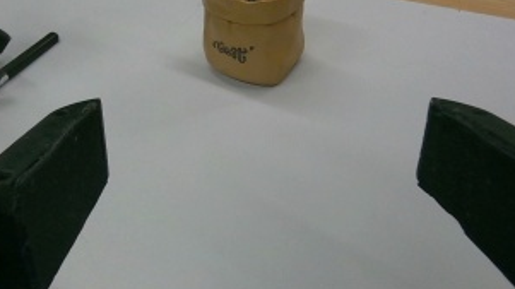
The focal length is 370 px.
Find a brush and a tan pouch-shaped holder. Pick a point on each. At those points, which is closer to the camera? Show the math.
Brush: at (29, 57), depth ≈ 37.0 cm
Tan pouch-shaped holder: at (254, 33), depth ≈ 26.9 cm
Depths: 26.9 < 37.0
Closer to the camera: tan pouch-shaped holder
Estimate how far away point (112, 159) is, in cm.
26.0
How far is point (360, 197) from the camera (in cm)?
21.5
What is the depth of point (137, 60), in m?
0.354
